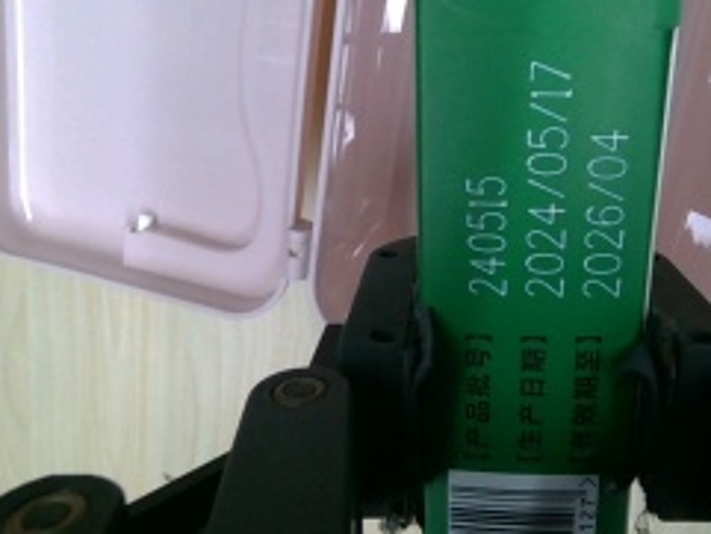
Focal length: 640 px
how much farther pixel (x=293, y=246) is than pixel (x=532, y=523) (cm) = 17.7
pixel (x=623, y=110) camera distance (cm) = 7.0
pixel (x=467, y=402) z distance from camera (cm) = 8.4
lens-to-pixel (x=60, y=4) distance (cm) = 29.4
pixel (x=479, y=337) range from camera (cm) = 8.1
